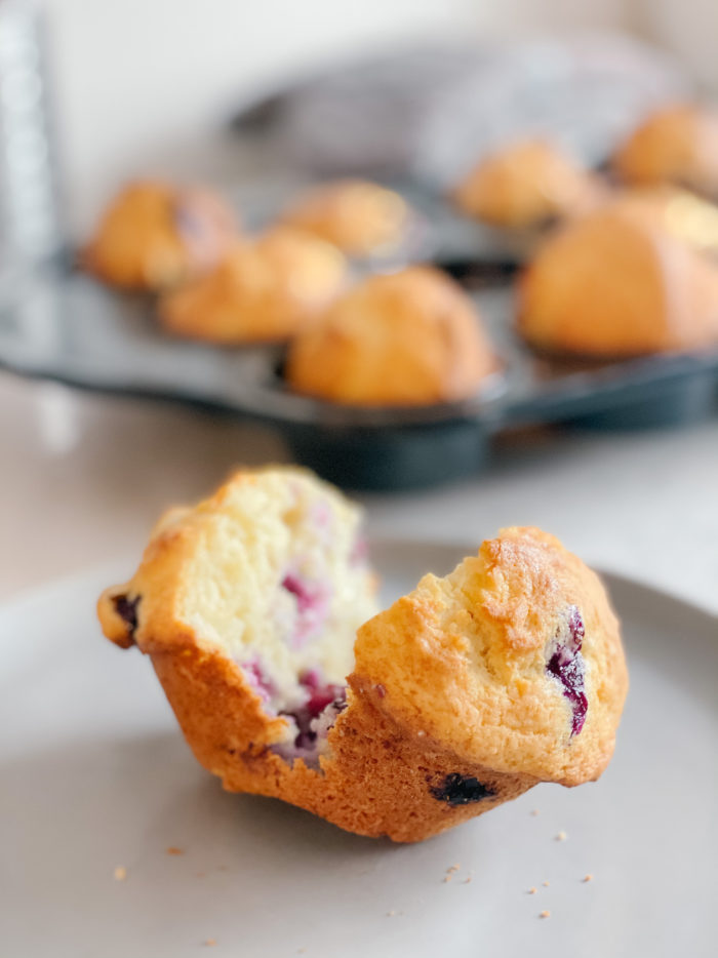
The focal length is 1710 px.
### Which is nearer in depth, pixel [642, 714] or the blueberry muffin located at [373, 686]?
Pretty sure it's the blueberry muffin located at [373, 686].

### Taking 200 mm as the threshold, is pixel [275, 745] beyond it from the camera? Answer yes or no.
Yes.

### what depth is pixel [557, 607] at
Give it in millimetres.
That's 240 mm.

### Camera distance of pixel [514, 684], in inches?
Roughly 9.3 in from the viewpoint.

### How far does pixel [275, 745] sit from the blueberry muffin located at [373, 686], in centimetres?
They're about 2.4 cm apart.

